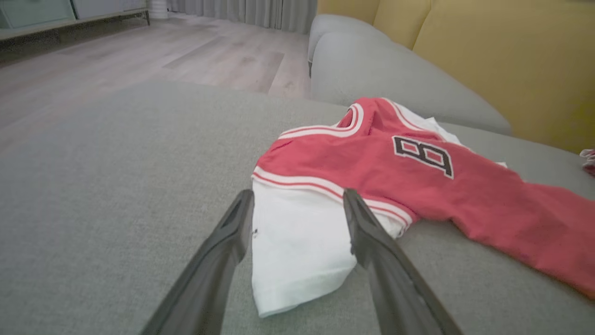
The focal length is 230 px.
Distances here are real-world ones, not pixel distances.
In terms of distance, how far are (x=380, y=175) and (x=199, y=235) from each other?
0.175 meters

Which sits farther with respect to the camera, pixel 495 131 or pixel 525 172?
pixel 495 131

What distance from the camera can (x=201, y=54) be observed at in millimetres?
1767

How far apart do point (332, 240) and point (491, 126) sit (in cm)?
69.5

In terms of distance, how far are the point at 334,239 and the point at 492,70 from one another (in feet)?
3.324

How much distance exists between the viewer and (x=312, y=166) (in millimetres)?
234

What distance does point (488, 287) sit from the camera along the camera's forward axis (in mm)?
184

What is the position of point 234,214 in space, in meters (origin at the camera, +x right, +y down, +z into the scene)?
(-0.025, 0.014, 0.089)

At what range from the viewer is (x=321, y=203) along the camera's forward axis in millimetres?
213

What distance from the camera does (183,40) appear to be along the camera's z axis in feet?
6.612

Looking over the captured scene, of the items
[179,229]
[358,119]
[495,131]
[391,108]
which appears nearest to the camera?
[179,229]

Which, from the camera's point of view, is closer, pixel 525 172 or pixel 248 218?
pixel 248 218

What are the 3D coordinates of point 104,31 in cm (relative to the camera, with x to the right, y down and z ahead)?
(-171.8, -130.0, 191.7)

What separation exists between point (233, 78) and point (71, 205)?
1.470m

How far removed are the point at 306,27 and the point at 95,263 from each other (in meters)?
3.696

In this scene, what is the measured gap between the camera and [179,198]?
0.207m

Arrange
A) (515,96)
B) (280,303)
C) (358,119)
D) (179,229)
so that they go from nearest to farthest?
1. (280,303)
2. (179,229)
3. (358,119)
4. (515,96)

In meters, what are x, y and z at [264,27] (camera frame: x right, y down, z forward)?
(-0.459, -2.121, 3.149)

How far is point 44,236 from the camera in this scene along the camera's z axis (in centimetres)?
16.7

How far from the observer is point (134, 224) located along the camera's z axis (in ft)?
0.601

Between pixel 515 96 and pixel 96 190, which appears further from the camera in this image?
pixel 515 96

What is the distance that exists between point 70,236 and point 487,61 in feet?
3.959

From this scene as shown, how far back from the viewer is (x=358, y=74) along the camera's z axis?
685mm
